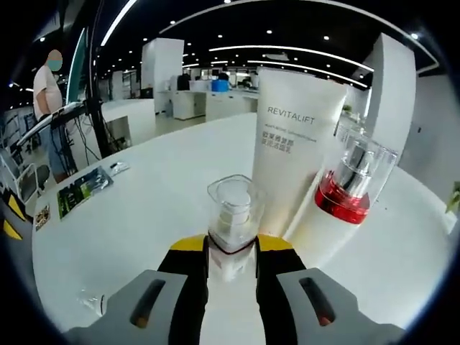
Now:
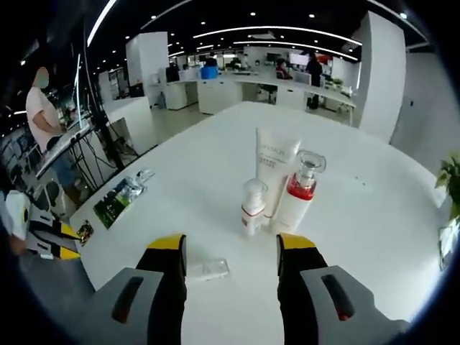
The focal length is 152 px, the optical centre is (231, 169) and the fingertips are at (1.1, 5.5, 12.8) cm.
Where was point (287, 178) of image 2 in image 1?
[316, 177]
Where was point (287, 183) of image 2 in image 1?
[315, 187]
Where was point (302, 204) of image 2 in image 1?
[341, 229]
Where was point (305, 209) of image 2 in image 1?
[346, 239]
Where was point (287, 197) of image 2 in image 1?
[315, 214]
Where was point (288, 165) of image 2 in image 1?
[320, 147]
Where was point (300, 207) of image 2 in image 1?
[337, 235]
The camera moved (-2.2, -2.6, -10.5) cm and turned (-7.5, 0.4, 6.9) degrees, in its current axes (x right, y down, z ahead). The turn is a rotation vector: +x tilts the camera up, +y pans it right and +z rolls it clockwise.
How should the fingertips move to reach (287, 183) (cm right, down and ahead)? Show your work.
Match in image 1: (315, 187)
Lens distortion: large, but it has little effect on this depth
Without the rotation = (315, 187) rotated by (7.5, -0.4, -6.9) degrees = (314, 157)
Disparity in x = 314 - 287 = 27 px
Pixels from centre = 314 - 231 = 83 px
Depth = (focal length · move right - pixels from centre · move ahead) / disparity = (152 · (-2.2) - 83 · (-10.5)) / 27 = (-334.4 - (-871.5)) / 27 = 537.1 / 27 = 19.9 cm
Right of the camera ≈ 7.7 cm
Down from the camera ≈ 2.0 cm
From the fingertips = (right, down, depth) - fingertips = (7.7, 2.0, 19.9) - (1.1, 5.5, 12.8) = (6.6, -3.5, 7.1) cm
Would the fingertips close on that exact spot? no
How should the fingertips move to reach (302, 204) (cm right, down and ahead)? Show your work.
Match in image 1: (341, 229)
Lens distortion: too large to triangulate
Estimated depth ≈ 17.7 cm
Right of the camera ≈ 9.2 cm
Down from the camera ≈ 4.5 cm
From the fingertips = (right, down, depth) - fingertips = (9.2, 4.5, 17.7) - (1.1, 5.5, 12.8) = (8.1, -1.0, 4.9) cm
Would the fingertips close on that exact spot? no
